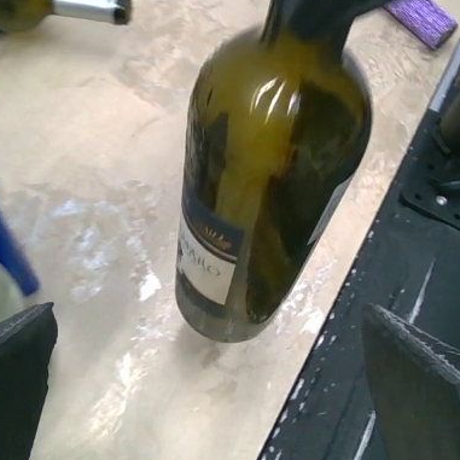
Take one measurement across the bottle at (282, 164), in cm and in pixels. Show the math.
Real size ≈ 7.0 cm
Edge pixels: (188, 115), (341, 195)
Apparent size = sqrt((341 - 188)^2 + (195 - 115)^2) = 173 px
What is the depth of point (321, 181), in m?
0.200
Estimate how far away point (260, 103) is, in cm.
17.8
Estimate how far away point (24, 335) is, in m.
0.123
